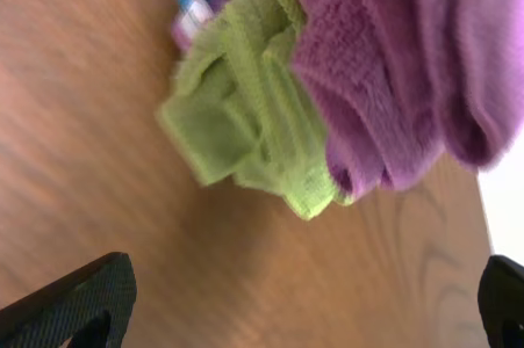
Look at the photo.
Sideways distance, fingertips to the green cloth at (239, 120)? A rough figure will do. Tell me briefly.
=> I'd say 3 cm left.
Compute the distance along the gripper's forward axis from the finger tips to the green cloth at (239, 120). A rough figure will do. Tell me briefly.
=> Approximately 9 cm.
